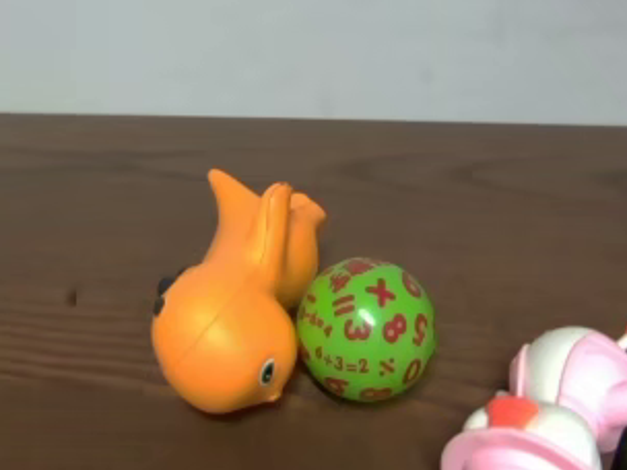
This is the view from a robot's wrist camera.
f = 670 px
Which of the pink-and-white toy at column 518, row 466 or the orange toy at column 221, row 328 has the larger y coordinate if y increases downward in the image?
the pink-and-white toy
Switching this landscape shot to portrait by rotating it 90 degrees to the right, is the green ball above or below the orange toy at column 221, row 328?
below
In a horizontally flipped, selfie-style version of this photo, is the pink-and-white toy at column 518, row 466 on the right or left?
left
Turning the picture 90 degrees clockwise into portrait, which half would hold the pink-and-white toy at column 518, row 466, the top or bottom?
bottom
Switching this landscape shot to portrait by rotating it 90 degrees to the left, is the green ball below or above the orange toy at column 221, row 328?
above
